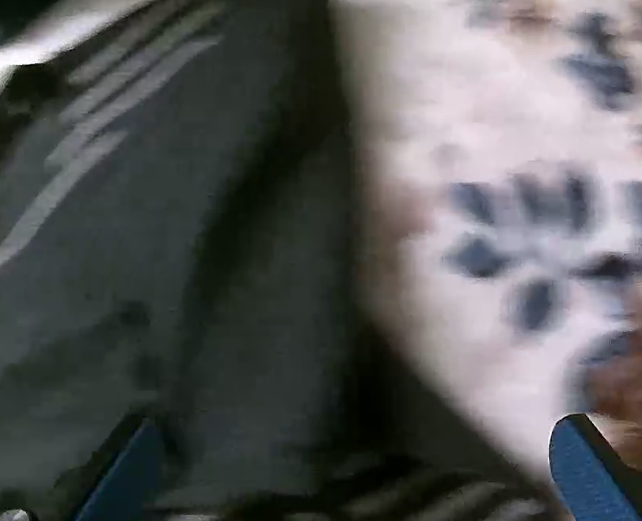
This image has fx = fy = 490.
Pixel (442,35) vs pixel (115,50), which is nearer the lens?
A: pixel (115,50)
B: pixel (442,35)
Answer: B
Tell me how far into the scene pixel (457,222) sits, measured from the camera.
A: 0.207 m
B: 0.124 m
Answer: A
nearer the camera? pixel (154,305) or pixel (125,509)
A: pixel (154,305)
B: pixel (125,509)
Answer: B
Check if pixel (302,202) is closer to camera than pixel (5,57).
A: No
B: Yes
Answer: B
Can you measure pixel (442,35) to pixel (5,57)?
A: 0.526 m
B: 0.356 m
Answer: B
